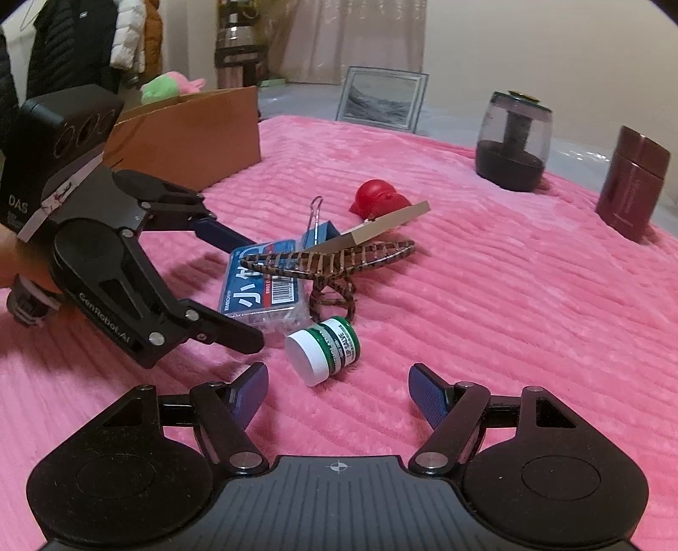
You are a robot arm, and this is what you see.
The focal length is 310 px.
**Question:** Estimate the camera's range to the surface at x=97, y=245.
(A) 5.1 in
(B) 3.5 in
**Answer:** (A) 5.1 in

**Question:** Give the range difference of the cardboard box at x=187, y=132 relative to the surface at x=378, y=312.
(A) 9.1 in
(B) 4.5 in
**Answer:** (B) 4.5 in

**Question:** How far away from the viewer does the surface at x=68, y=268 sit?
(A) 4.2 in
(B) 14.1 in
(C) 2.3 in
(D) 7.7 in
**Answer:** (A) 4.2 in

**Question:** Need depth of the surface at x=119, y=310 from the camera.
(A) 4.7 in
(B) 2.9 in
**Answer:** (A) 4.7 in

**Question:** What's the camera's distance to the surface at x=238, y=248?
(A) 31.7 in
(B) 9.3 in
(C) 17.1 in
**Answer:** (B) 9.3 in

